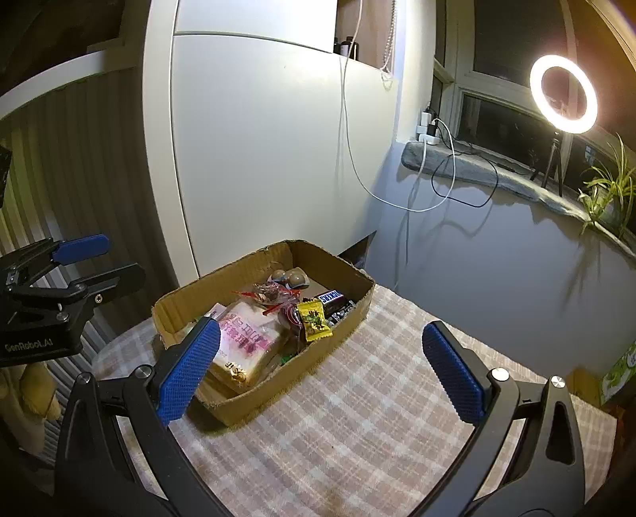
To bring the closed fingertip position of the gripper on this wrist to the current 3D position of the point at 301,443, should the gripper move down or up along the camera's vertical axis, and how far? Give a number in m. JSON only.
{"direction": "down", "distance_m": 0.148}

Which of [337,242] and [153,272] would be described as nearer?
[153,272]

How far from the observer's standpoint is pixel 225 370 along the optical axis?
0.20 meters

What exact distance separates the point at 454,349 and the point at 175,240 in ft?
1.09

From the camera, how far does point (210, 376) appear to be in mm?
227

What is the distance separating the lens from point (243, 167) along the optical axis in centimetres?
34.4

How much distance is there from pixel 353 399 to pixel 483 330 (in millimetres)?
675

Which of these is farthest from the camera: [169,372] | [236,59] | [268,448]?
[236,59]

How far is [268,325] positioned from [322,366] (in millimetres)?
80

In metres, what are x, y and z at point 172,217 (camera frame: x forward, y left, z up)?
(0.278, 0.192, 0.046)

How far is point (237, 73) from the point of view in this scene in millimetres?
255

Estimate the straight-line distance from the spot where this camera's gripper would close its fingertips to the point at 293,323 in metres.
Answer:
0.13

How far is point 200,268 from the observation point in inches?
13.96

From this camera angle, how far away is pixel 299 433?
195mm

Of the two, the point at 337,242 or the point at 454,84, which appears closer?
the point at 337,242

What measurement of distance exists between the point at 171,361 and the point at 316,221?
49.1cm

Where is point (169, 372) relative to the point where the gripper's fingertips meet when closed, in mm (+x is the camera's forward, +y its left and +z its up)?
(-66, 51, -3)

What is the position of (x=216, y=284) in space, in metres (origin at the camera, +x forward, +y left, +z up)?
(0.307, 0.137, -0.043)

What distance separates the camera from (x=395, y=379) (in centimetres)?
25.4

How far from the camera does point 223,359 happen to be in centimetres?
21.3

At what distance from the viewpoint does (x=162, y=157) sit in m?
0.23

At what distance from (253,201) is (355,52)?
596mm

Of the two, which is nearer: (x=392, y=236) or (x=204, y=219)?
(x=204, y=219)

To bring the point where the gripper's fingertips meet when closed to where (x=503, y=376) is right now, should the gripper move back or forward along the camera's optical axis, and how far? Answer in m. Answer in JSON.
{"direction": "back", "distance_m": 0.070}

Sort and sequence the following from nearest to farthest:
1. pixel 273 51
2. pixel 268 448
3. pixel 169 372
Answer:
pixel 169 372
pixel 268 448
pixel 273 51

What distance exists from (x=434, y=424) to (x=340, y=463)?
0.369 ft

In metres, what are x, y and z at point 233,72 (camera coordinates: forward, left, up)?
(0.250, 0.115, 0.241)
